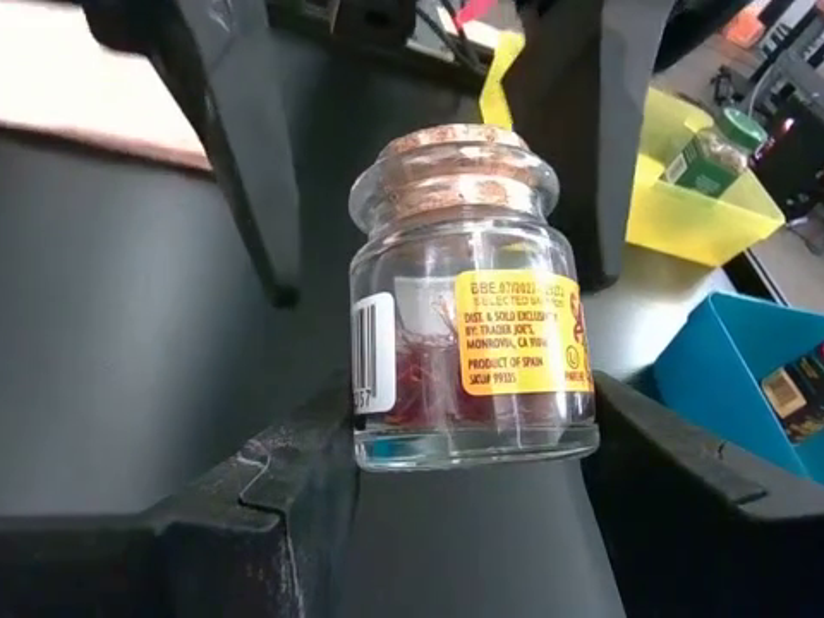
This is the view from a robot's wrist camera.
Q: Along the viewing direction, how far away is the spice jar seen at (x=472, y=380)? Answer in a sentence.
A: The distance between the lens and the spice jar seen at (x=472, y=380) is 3.1 inches.
Q: Report the longest visible dimension of the spice jar seen at (x=472, y=380). Answer in a sentence.
A: Along its longest axis, the spice jar seen at (x=472, y=380) measures 2.1 inches.
Q: How wide is the spice jar seen at (x=472, y=380) where the fingers would close on it? Answer in a sentence.
A: The spice jar seen at (x=472, y=380) is approximately 1.4 inches in width.
